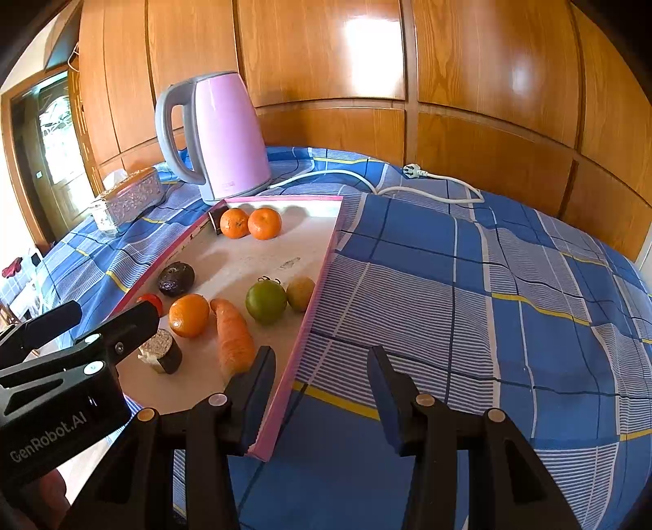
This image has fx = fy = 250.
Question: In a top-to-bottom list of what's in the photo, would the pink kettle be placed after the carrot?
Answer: no

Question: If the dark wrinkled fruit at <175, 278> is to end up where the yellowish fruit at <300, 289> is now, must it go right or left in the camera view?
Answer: right

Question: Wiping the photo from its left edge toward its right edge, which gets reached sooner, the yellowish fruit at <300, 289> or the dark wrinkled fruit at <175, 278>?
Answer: the dark wrinkled fruit

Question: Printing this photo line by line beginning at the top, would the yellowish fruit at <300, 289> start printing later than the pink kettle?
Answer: yes

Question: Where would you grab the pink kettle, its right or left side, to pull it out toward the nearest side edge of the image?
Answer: left

